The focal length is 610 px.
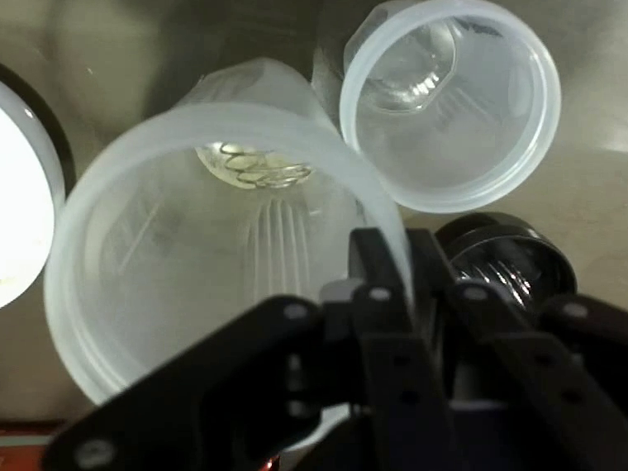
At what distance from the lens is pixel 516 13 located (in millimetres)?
364

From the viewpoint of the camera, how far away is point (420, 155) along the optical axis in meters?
0.324

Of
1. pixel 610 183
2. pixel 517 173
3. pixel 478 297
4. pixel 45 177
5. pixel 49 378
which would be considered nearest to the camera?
pixel 478 297

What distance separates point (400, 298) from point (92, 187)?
80 millimetres

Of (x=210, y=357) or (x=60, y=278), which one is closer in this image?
(x=210, y=357)

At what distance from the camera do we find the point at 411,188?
0.280m

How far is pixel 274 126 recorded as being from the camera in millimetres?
151

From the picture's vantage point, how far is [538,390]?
0.094 m

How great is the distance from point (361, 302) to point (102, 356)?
0.084 meters

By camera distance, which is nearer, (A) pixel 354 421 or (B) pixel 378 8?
(A) pixel 354 421

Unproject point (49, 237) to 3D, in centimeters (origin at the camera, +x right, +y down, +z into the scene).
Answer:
(-15.5, 0.1, 34.9)

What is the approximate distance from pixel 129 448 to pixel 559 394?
6.3cm

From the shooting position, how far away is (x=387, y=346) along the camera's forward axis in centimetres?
10.4

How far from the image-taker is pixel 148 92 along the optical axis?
0.374m

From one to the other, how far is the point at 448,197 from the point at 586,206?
0.191 meters

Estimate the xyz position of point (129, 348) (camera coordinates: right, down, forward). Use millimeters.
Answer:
(-55, 34, 179)

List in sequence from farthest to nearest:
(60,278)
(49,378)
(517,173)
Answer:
(49,378) → (517,173) → (60,278)

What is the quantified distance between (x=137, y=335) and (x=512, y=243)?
0.938 feet

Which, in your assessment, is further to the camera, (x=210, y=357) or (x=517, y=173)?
(x=517, y=173)

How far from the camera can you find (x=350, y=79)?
25.6 cm

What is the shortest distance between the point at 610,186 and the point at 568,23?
0.116 m

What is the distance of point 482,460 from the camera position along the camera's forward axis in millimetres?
88

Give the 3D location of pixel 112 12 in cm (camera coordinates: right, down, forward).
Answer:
(-12.0, -13.3, 35.2)
